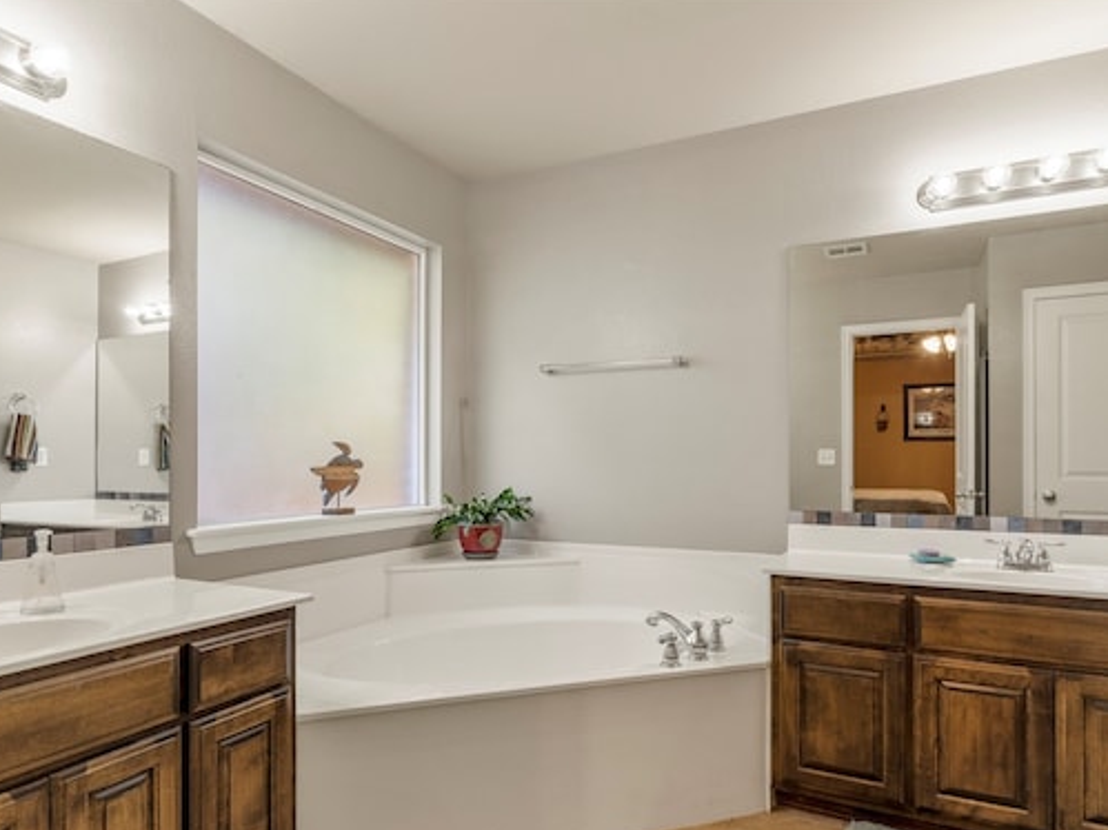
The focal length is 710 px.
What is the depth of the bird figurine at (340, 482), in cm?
289.6
